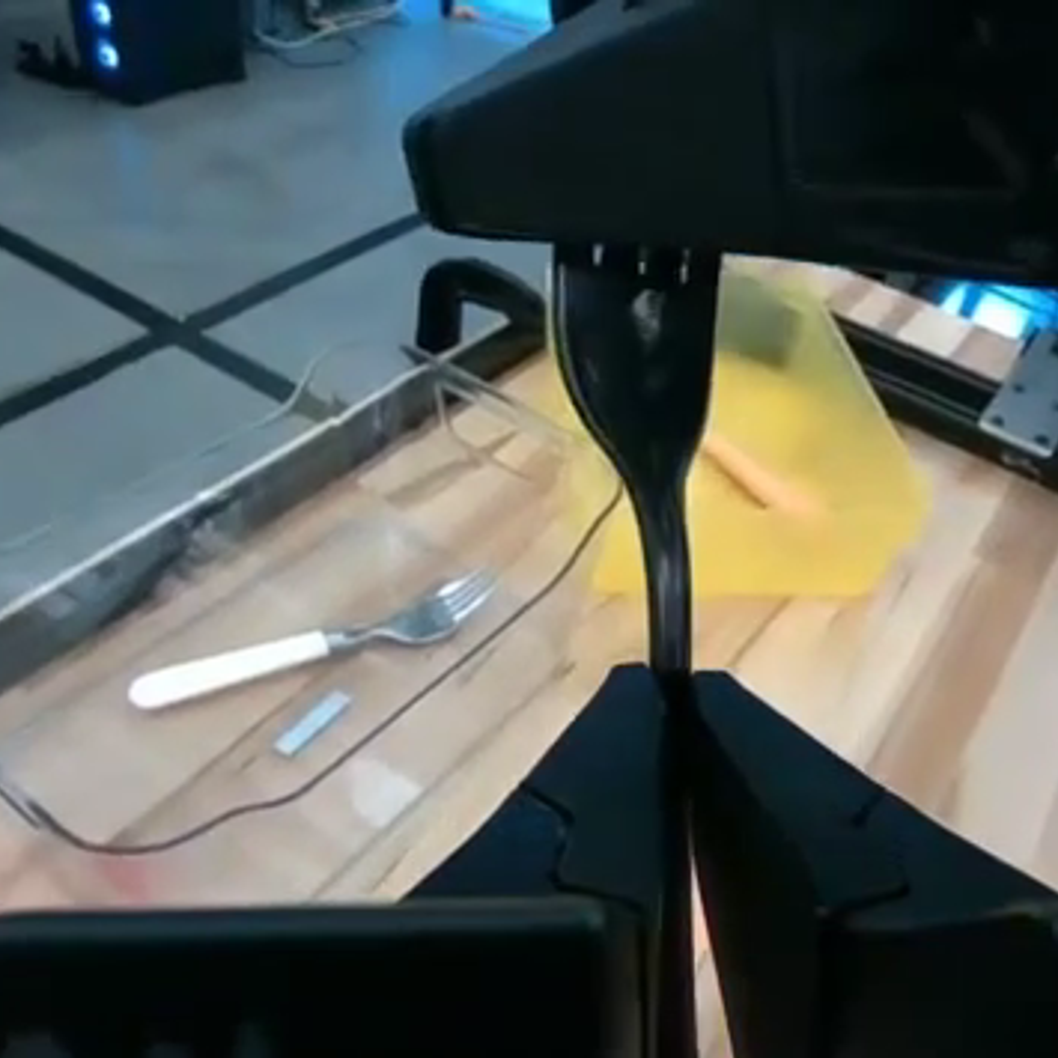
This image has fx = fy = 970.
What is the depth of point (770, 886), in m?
0.071
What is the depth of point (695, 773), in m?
0.092
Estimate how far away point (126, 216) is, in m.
2.465
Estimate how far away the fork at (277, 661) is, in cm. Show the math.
Real size ≈ 17.1 cm
Opposite edges: (134, 706), (488, 597)
Apparent size = √((488 − 134)² + (706 − 597)²) = 370 px
Distance = focal length × real size ÷ apparent size = 970 × 17.1 ÷ 370 = 44.8 cm
